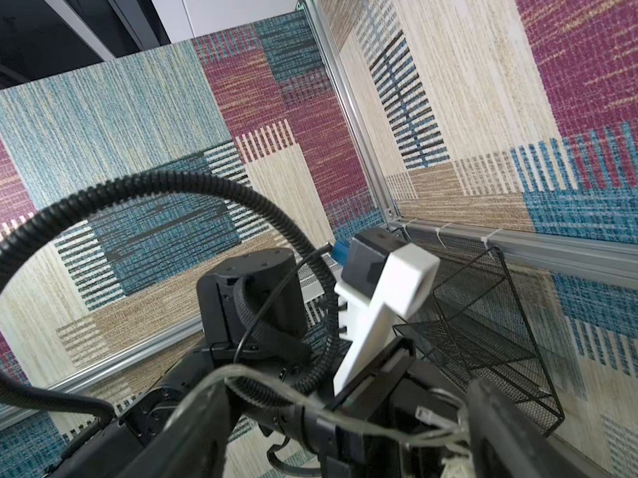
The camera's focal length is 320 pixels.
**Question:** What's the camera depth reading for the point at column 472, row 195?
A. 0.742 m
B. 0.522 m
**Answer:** B

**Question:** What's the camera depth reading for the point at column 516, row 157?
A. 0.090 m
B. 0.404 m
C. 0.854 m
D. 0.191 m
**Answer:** B

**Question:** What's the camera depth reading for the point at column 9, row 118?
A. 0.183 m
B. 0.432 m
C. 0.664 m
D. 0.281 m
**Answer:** C

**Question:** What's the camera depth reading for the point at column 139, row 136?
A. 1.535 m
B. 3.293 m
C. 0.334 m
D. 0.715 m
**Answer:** D

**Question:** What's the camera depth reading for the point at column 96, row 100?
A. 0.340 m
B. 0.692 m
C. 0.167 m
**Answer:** B

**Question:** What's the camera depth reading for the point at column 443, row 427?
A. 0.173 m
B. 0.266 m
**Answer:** A

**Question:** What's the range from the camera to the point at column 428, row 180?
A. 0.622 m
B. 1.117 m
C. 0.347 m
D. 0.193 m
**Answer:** A

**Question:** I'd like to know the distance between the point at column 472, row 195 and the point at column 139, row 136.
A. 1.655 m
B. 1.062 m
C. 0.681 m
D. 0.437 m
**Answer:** C

